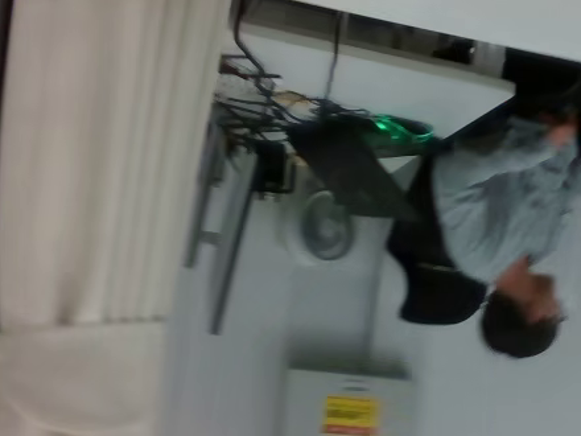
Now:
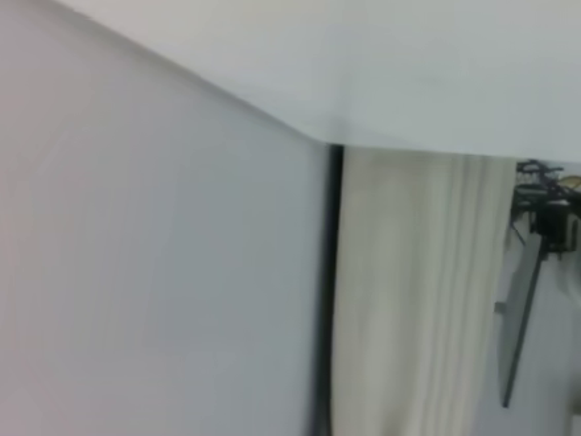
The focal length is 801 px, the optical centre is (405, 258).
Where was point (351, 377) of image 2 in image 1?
[21, 227]
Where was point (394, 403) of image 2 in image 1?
[74, 259]
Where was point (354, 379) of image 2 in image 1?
[25, 230]
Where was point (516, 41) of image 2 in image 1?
out of view
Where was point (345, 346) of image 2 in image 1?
[14, 191]
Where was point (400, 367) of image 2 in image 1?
[83, 218]
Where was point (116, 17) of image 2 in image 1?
out of view
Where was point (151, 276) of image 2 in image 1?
out of view
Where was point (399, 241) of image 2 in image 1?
[84, 70]
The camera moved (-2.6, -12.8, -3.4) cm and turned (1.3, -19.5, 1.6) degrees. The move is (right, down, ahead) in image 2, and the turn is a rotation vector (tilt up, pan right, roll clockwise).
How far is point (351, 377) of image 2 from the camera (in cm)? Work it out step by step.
Same point in image 1: (21, 227)
Lens distortion: small
Corrected for the turn = (21, 227) rotated by (-1.3, 19.5, -1.6) degrees = (319, 254)
Parallax in y = 254 - 377 = -123 px
Pixels from centre = 254 - 258 = -4 px
Depth = (focal length * move down - pixels from centre * move ahead) / parallax = (801 * (-12.8) - (-4) * (-3.4)) / (-123) = (-10252.8 - 13.6) / (-123) = -10266.4 / (-123) = 83.5 cm
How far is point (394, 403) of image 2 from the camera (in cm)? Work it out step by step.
Same point in image 1: (74, 259)
Lens distortion: small
Corrected for the turn = (74, 259) rotated by (-1.3, 19.5, -1.6) degrees = (364, 281)
Parallax in y = 281 - 403 = -122 px
Pixels from centre = 281 - 258 = 23 px
Depth = (focal length * move down - pixels from centre * move ahead) / parallax = (801 * (-12.8) - 23 * (-3.4)) / (-122) = (-10252.8 - (-78.2)) / (-122) = -10174.6 / (-122) = 83.4 cm
